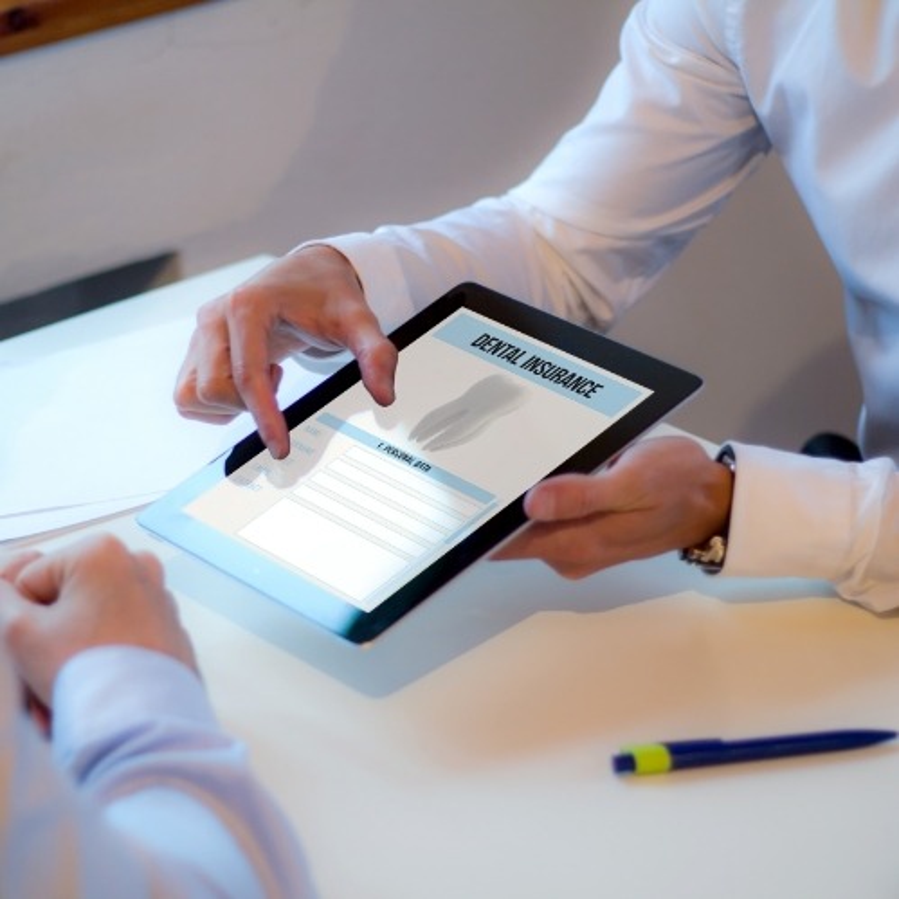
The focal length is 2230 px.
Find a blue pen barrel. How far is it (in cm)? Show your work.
Position in the image: (739, 748)
Endpoints: (613, 762), (894, 734)
Size in pixels = √((894 − 613)² + (762 − 734)²) = 282 px
Physical size ≈ 12.5 cm
Depth = focal length × physical size ÷ size in pixels = 2230 × 12.5 ÷ 282 = 98.8 cm
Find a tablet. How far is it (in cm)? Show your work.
Position in the image: (415, 462)
Endpoints: (204, 559), (642, 354)
Size in pixels = √((642 − 204)² + (559 − 354)²) = 484 px
Physical size ≈ 23.0 cm
Depth = focal length × physical size ÷ size in pixels = 2230 × 23.0 ÷ 484 = 106.0 cm
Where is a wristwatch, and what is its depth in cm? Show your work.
Position in the image: (719, 541)
Endpoints: (705, 572), (730, 445)
Size in pixels = √((730 − 705)² + (572 − 445)²) = 129 px
Physical size ≈ 6.3 cm
Depth = focal length × physical size ÷ size in pixels = 2230 × 6.3 ÷ 129 = 108.9 cm
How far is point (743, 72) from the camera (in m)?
1.278
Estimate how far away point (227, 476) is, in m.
1.073
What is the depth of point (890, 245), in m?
1.239
